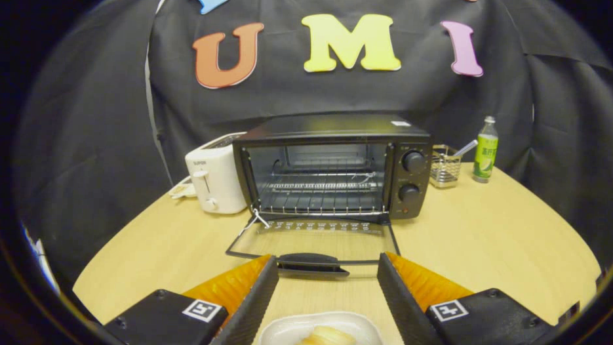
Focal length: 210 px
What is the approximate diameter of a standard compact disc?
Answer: A standard compact disc is approximately 12 centimetres in diameter.
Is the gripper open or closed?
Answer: The gripper is open.
Has the green bottle at column 486, row 151 got more than 70 centimeters of space between it and the camera? Return a boolean.
Answer: false
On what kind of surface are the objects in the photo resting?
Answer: A light wood-toned table.
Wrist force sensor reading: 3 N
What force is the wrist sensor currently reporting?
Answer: The wrist sensor is reporting a force of 3 N.
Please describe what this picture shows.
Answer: A two-fingered gripper faces an open black toaster oven, with a white appliance to its left, a wire basket and a green-labelled bottle to its right, a white dish in front, and colourful letters on the dark backdrop behind.
